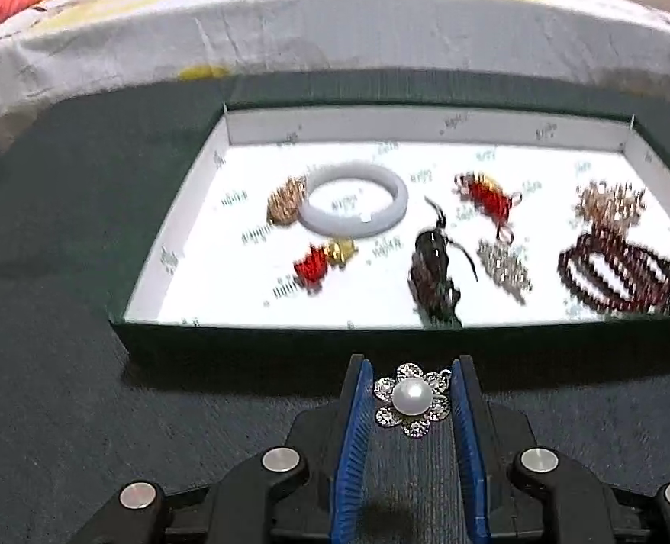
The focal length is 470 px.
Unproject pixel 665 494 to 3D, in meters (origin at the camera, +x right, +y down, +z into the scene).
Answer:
(0.052, 0.038, 0.057)

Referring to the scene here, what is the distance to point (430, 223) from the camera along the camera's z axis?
0.274m

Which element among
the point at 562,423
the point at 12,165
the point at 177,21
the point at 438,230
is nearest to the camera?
the point at 562,423

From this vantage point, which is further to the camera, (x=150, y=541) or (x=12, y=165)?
(x=12, y=165)

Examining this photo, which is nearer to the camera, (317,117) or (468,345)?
(468,345)

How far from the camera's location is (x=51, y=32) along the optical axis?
0.544 metres

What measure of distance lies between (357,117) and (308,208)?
0.102 m

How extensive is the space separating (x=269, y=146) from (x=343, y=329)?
0.214 meters

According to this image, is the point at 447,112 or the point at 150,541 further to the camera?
the point at 447,112

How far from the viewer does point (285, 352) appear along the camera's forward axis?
0.617ft

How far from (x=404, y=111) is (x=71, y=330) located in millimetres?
266

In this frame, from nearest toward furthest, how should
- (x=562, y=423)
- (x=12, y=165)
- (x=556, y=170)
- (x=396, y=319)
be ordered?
(x=562, y=423) < (x=396, y=319) < (x=556, y=170) < (x=12, y=165)

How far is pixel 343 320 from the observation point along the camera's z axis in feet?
0.738

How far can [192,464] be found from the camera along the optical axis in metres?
0.176

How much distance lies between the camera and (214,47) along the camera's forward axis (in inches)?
20.94

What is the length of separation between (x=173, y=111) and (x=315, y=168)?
0.734ft

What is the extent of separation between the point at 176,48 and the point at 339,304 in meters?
0.477

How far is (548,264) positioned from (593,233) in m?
0.039

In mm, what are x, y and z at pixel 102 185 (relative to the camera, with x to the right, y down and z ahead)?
(-183, -64, 330)

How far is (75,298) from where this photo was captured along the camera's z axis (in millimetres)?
245

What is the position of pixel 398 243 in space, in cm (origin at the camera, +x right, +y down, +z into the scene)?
(3.6, -1.6, 26.3)

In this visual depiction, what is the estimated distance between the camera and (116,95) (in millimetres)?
503

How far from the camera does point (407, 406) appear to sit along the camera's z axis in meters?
0.120
